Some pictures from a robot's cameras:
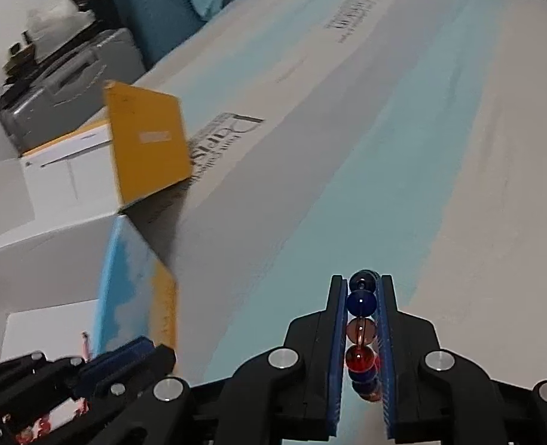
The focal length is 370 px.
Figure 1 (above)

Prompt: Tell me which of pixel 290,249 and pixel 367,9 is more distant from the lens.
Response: pixel 367,9

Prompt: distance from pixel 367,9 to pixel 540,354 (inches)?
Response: 34.4 inches

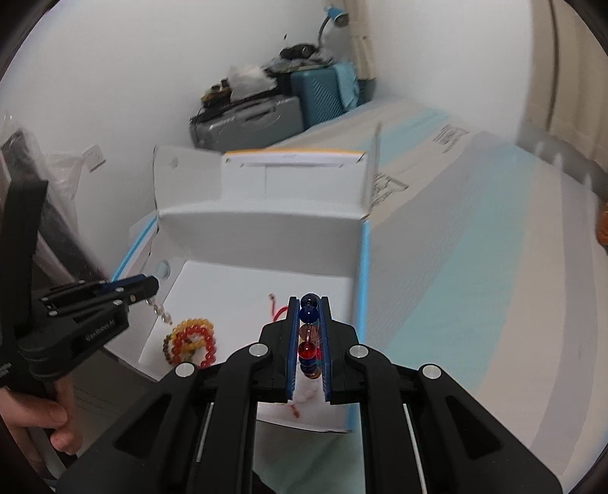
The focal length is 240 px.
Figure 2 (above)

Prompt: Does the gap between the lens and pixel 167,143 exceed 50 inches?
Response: no

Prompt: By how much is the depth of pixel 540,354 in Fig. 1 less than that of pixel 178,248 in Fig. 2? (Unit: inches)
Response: 6.2 inches

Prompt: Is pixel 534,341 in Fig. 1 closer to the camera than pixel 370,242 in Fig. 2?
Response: yes

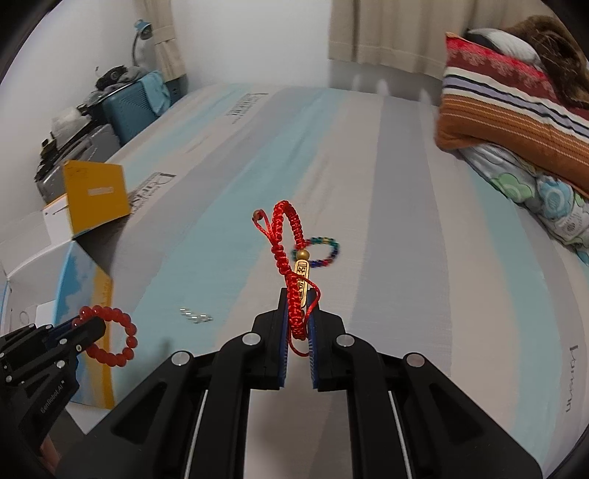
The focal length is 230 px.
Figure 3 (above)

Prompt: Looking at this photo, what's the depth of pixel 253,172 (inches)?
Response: 19.2 inches

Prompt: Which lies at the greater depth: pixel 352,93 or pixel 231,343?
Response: pixel 352,93

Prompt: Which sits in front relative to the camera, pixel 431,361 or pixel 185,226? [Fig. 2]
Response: pixel 431,361

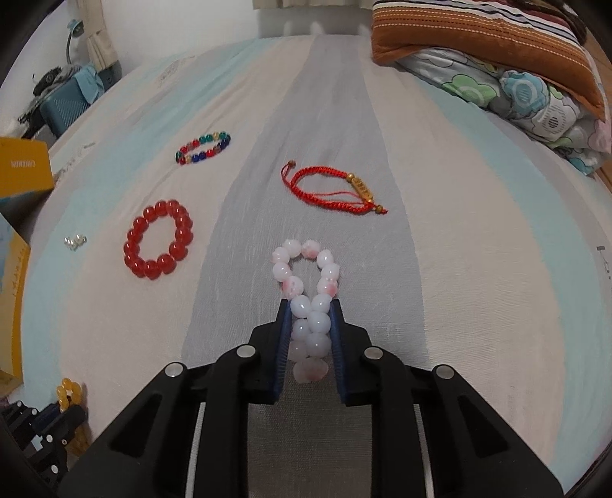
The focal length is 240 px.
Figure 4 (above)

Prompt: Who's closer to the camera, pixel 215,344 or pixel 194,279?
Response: pixel 215,344

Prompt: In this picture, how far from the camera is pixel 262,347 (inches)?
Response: 3.3 inches

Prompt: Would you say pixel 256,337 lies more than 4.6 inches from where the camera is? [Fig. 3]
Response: no

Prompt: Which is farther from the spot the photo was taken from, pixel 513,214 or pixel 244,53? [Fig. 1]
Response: pixel 244,53

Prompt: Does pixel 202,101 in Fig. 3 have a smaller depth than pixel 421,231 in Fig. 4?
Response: no

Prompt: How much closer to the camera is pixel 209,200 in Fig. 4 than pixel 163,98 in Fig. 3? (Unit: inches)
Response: 26.4 inches

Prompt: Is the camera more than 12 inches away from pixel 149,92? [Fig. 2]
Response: yes

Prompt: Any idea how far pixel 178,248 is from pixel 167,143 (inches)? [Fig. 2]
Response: 28.2 inches

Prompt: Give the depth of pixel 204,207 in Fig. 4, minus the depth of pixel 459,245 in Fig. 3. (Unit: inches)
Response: -6.0 inches

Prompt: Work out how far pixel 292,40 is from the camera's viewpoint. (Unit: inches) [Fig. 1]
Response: 31.5 inches

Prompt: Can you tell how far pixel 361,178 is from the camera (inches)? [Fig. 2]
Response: 18.8 inches

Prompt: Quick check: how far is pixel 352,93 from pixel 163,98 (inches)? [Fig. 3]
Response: 37.6 inches

